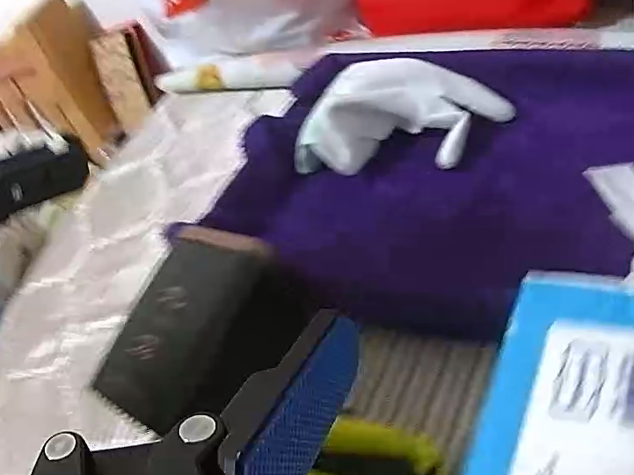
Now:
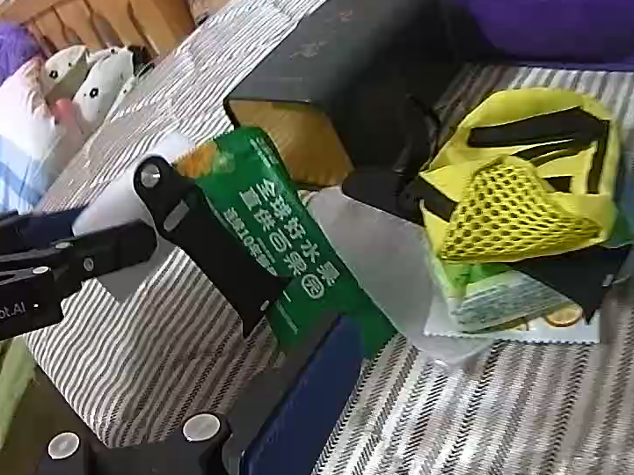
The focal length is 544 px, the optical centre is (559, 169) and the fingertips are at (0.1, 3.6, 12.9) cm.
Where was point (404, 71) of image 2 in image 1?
[244, 361]
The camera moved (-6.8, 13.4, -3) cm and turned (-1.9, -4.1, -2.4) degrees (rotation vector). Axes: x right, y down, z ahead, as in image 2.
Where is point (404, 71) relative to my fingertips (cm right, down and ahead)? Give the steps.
Same point in image 1: (244, 361)
Lens distortion: too large to triangulate
Depth ≈ 27.0 cm
Right of the camera ≈ -8.0 cm
Down from the camera ≈ -5.1 cm
Offset = (right, down, depth) - fingertips = (-8.0, -5.1, 27.0) - (0.1, 3.6, 12.9) = (-8.1, -8.7, 14.1) cm
Would the fingertips close on that exact spot? no
